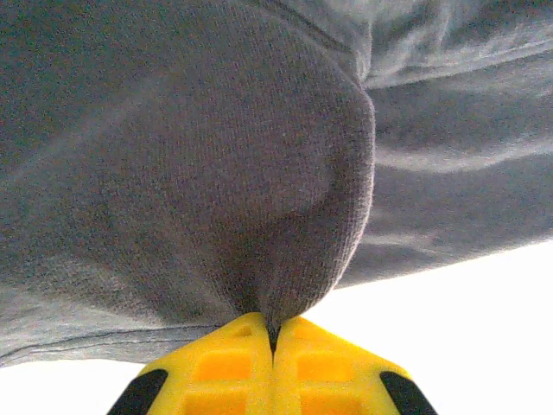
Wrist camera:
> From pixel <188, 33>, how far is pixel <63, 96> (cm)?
4.4 centimetres
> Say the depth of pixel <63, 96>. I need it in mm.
106 millimetres
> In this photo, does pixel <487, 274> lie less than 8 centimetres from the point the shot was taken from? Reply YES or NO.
NO
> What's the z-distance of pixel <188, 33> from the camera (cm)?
10.2 centimetres
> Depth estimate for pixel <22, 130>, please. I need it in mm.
108 millimetres
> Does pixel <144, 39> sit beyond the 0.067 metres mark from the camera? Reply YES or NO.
YES
